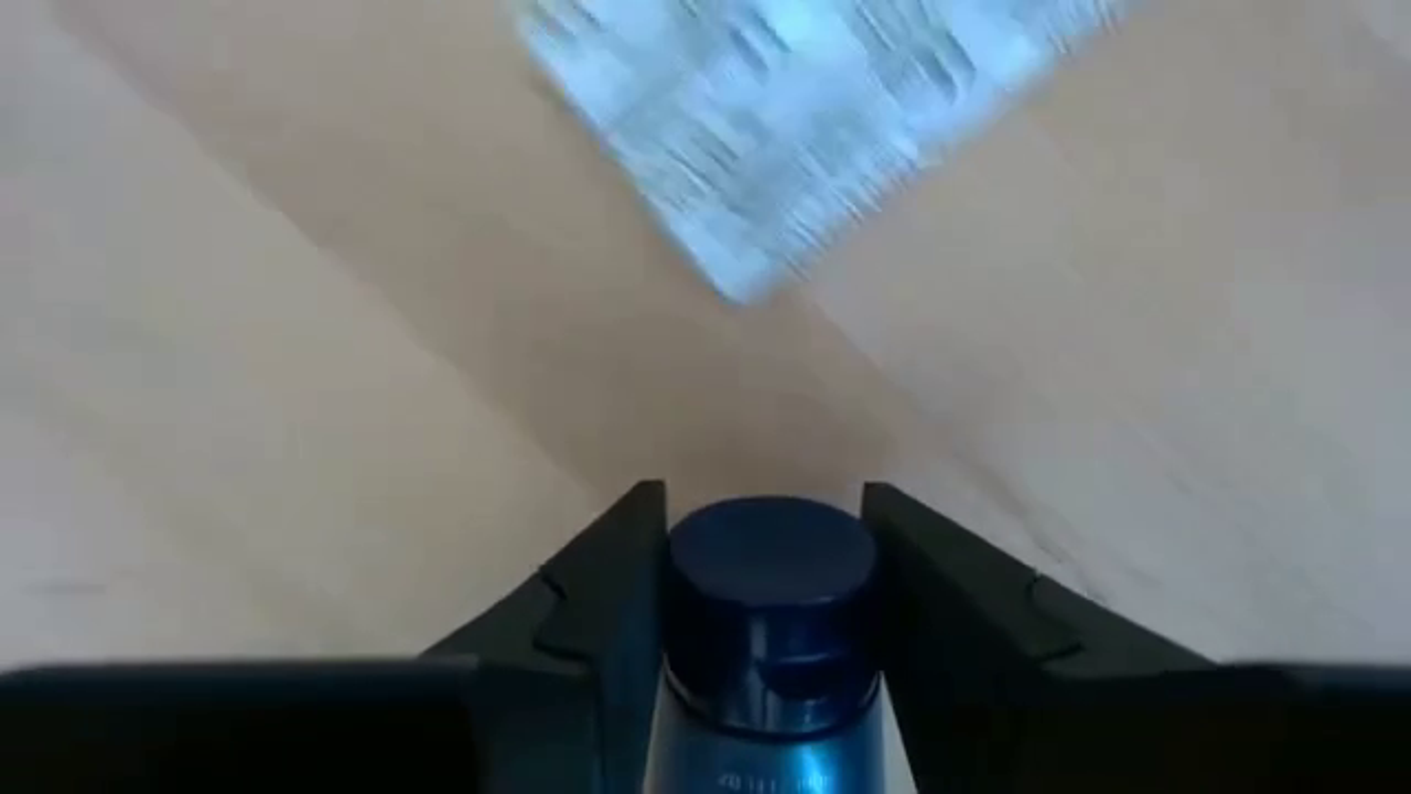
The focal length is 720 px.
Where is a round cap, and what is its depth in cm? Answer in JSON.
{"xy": [772, 554], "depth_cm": 8.7}
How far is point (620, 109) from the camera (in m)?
0.112
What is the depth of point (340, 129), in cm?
11.2
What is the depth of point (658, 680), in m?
0.089
